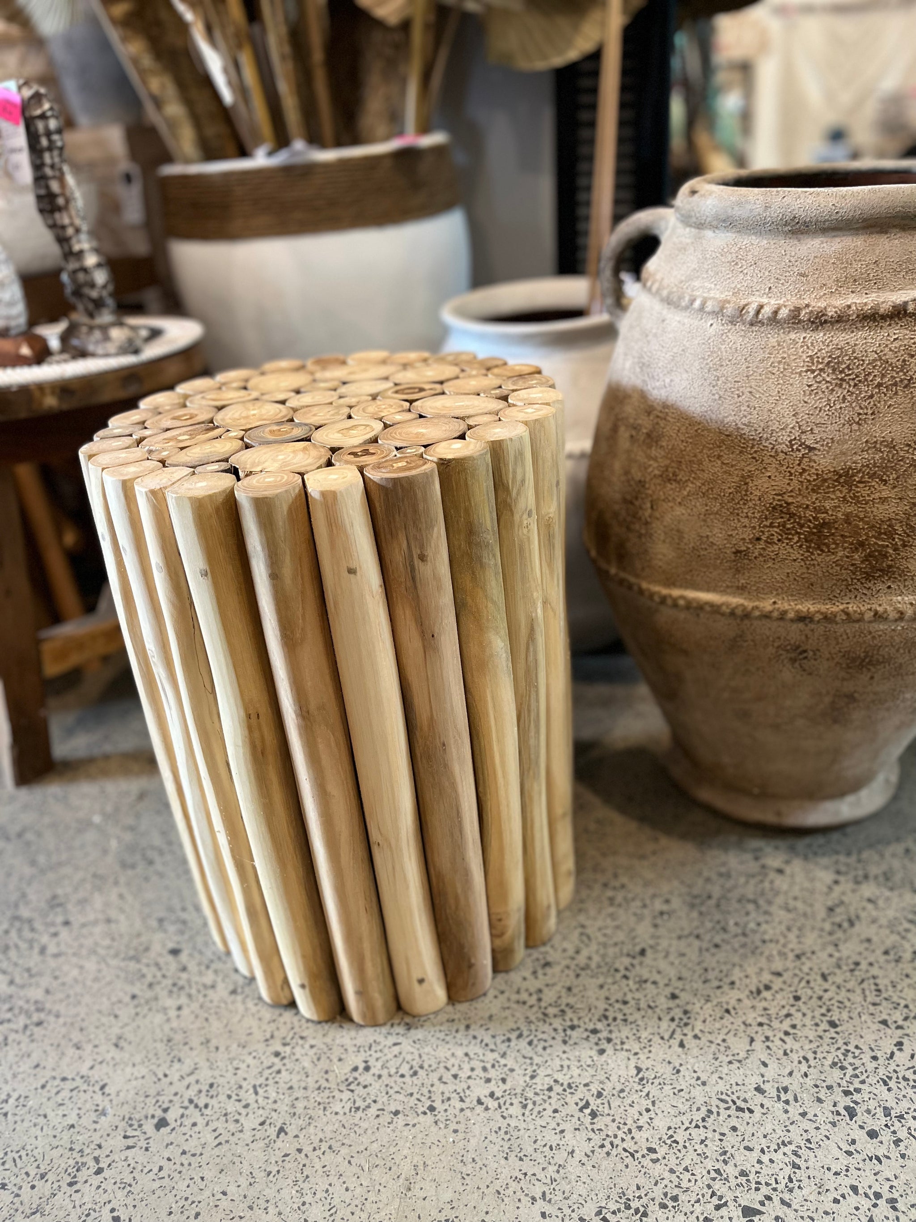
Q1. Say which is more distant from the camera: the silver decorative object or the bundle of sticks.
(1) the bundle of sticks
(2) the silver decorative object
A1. 2

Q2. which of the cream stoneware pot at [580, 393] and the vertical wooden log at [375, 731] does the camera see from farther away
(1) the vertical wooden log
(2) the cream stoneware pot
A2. 2

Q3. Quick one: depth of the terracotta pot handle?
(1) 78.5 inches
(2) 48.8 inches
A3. 2

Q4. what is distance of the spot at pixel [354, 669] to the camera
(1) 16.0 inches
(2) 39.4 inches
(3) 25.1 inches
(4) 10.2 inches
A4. 2

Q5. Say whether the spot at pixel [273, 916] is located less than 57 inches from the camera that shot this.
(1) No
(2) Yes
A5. 2

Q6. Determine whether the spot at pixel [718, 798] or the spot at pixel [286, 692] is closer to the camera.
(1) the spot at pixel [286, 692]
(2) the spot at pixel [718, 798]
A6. 1

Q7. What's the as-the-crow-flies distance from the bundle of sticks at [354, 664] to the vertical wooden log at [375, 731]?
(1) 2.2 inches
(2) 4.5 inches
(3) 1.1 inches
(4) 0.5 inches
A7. 1

